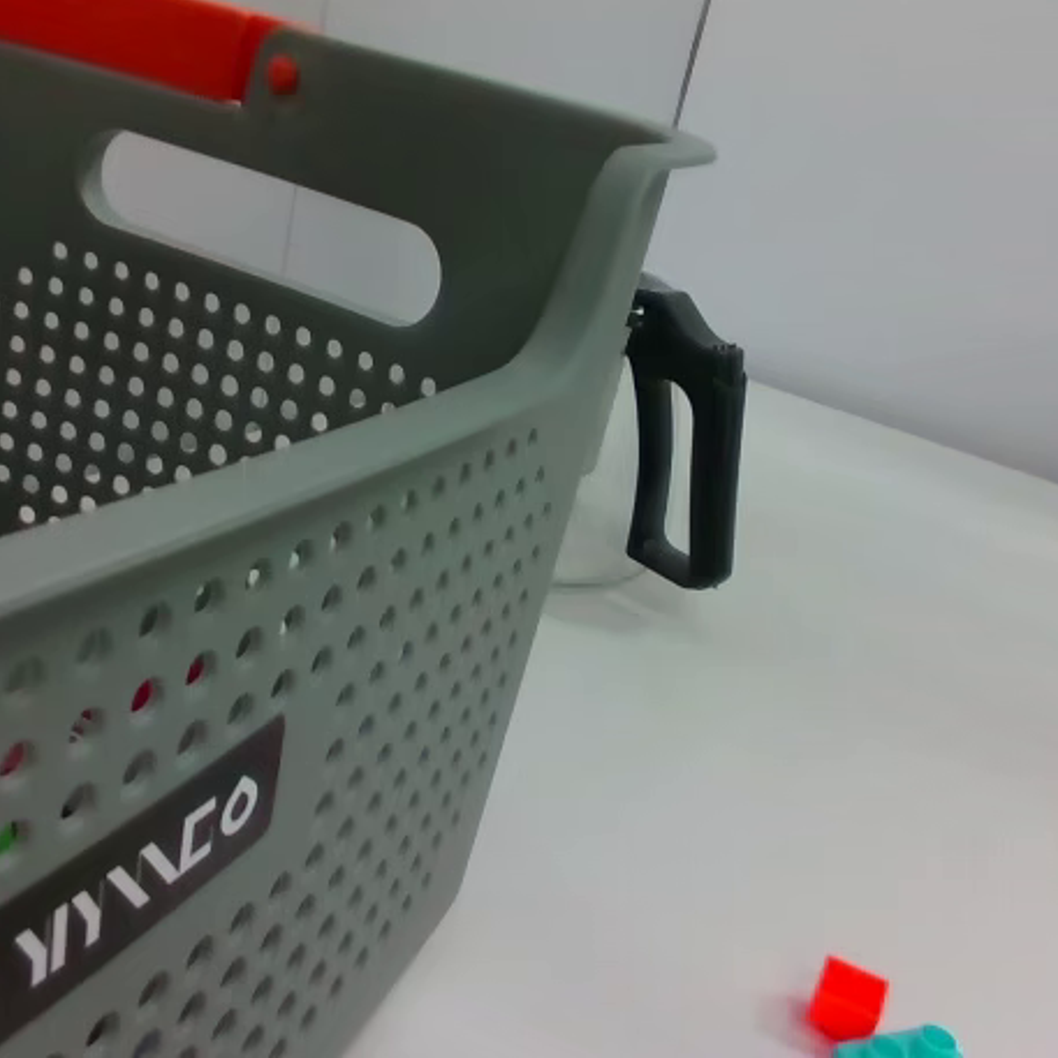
toward the black handle near (677, 350), the camera-relative depth direction for the red block near (848, 1005): farther
To be horizontally centred in the photo, the red block near (848, 1005) would need to move left.
The answer for where the orange handle near (193, 45) is vertically in the image relative to the red block near (848, 1005) is up.
Left/right direction to push the black handle near (677, 350) to the orange handle near (193, 45): left.
